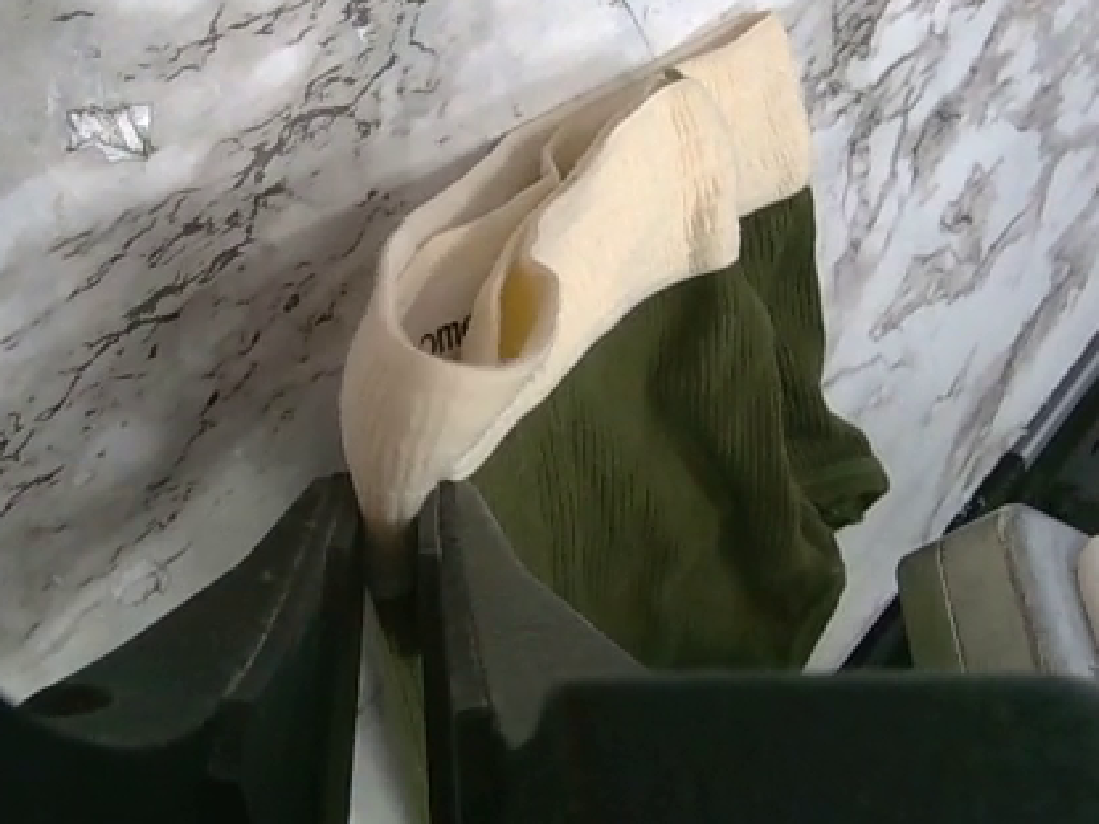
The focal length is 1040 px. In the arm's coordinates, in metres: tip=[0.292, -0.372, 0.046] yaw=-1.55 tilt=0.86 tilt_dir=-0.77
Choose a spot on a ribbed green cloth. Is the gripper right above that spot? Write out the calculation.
Ribbed green cloth: at (676, 491)
Spot straight below the gripper: (393, 502)
Error right in the picture ≈ 0.088 m
Error up in the picture ≈ -0.030 m
Picture right, in the arm's axes = (cos(yaw), sin(yaw)) = (cos(-1.55), sin(-1.55)) = (0.021, -1.000)
Picture up, in the arm's axes = (-sin(yaw), cos(yaw)) = (1.000, 0.021)
Move = error right * picture right + error up * picture up = 0.088 * (0.021, -1.000) + (-0.030) * (1.000, 0.021) = (-0.028, -0.089) m
Target = tip + move = (0.292, -0.372) + (-0.028, -0.089) = (0.264, -0.461) m
Distance to move = sqrt((-0.028)^2 + (-0.089)^2) = 0.093 m
Lined up (within 0.02 m)? 0.093 >= 0.02, so no
